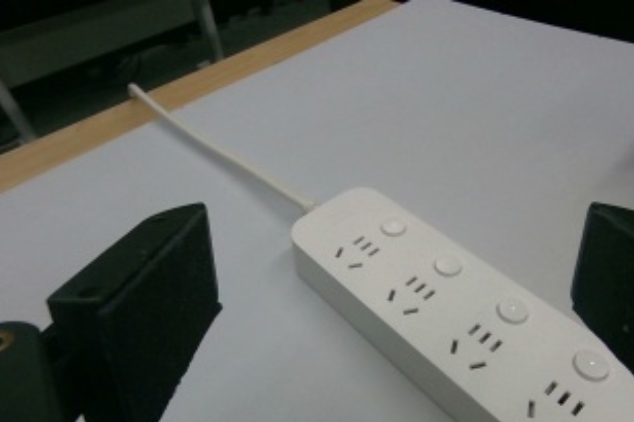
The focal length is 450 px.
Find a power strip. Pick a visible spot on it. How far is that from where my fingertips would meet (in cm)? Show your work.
Where the fingertips would meet: pixel (404, 255), depth ≈ 11.2 cm
Power strip: pixel (511, 365), depth ≈ 20.5 cm
Ahead = object depth − fingertip depth = 20.5 − 11.2 = 9.3 cm
Right of the fingertips ≈ 5.8 cm
Down from the fingertips ≈ 5.2 cm
Total distance = √(ahead² + right² + down²) = √(9.3² + 5.8² + 5.2²) = 12.1 cm
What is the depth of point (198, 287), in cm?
9.2
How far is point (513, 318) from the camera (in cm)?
22.0
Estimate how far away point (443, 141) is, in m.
0.383
